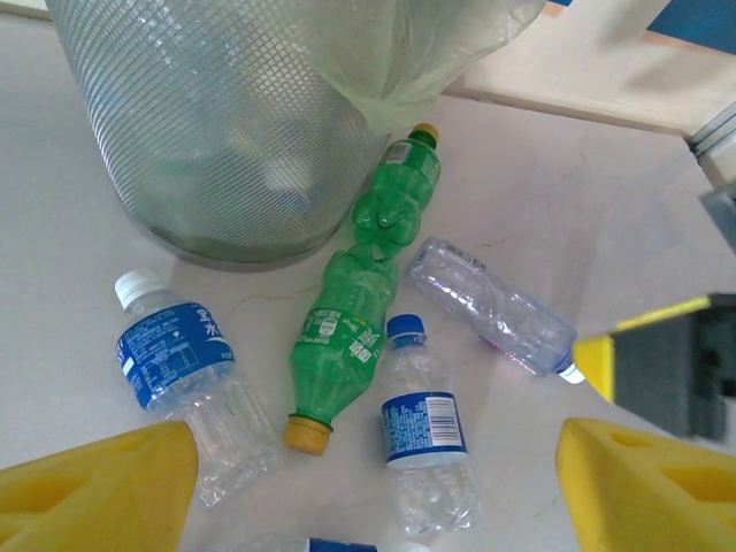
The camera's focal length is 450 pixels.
Q1. Suppose a bug flipped the camera feed horizontally. Would the white-capped bottle seen at [185, 368] then show up to the left or right of the green bottle seen at [339, 328]?
A1. Right

Q2. If the robot's leftward approach in the camera view was meant to end in line with the white-capped bottle seen at [185, 368], which error did it make, stopped short or overshot?
A2. Stopped short

Q3. If the image were displayed upside down on a monitor, which of the blue-capped bottle seen at [420, 432] or the green bottle seen at [339, 328] would a viewer see further up the screen?
A3. The blue-capped bottle

